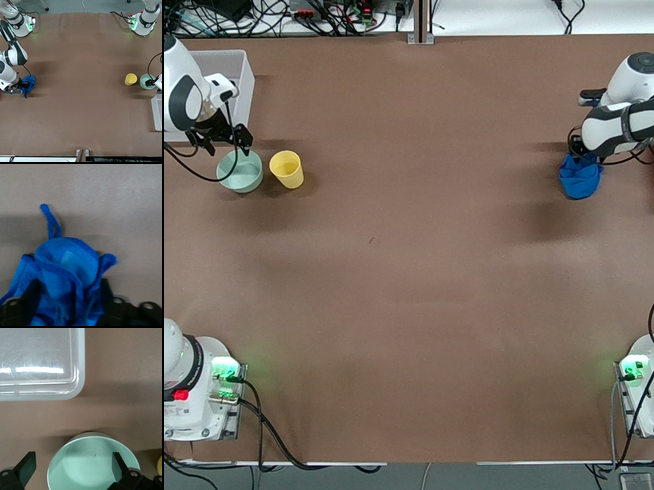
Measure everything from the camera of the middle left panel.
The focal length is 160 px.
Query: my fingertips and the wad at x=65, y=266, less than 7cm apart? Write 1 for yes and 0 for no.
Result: 1
